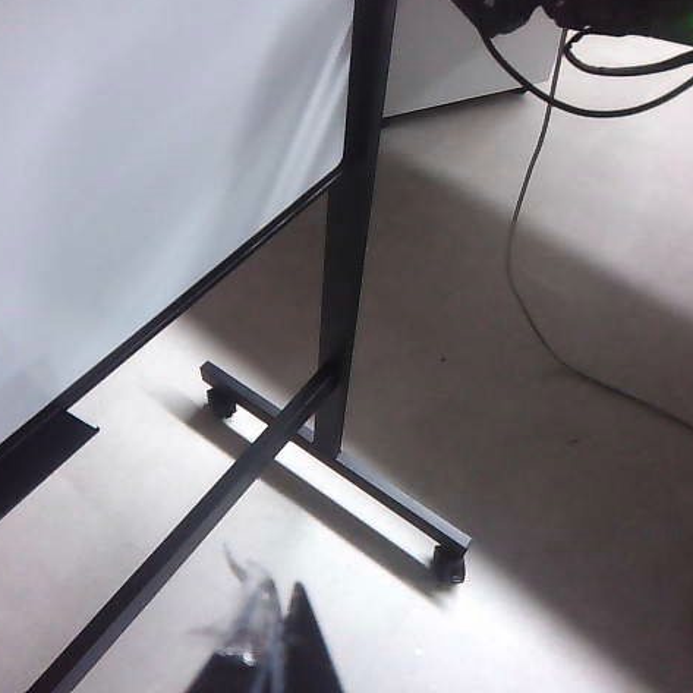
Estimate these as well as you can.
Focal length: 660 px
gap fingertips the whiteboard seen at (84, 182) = 308 millimetres
